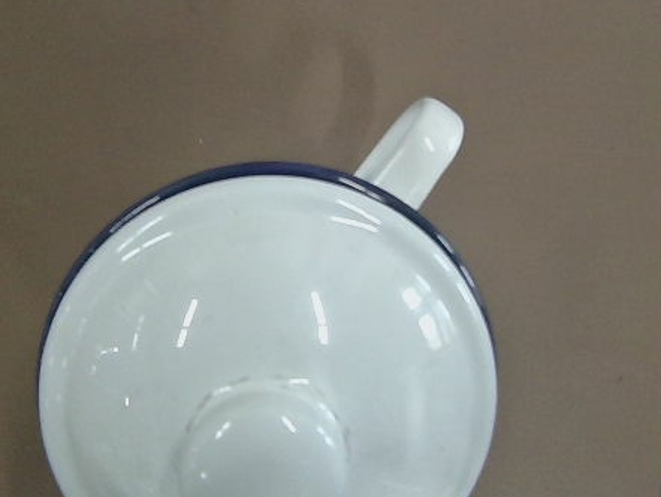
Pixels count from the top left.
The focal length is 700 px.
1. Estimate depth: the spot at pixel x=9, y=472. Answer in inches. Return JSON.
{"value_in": 10.7}
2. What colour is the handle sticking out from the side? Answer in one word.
White
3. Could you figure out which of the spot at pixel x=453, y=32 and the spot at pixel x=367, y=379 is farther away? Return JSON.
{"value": "spot at pixel x=453, y=32"}
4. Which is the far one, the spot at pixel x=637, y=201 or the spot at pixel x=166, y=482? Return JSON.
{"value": "spot at pixel x=637, y=201"}
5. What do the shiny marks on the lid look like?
They are short, bright streaks of reflected light.
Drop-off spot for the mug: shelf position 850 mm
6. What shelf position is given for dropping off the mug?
850 mm
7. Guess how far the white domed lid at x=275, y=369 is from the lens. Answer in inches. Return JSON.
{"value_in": 6.0}
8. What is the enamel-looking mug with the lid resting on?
a plain brown surface
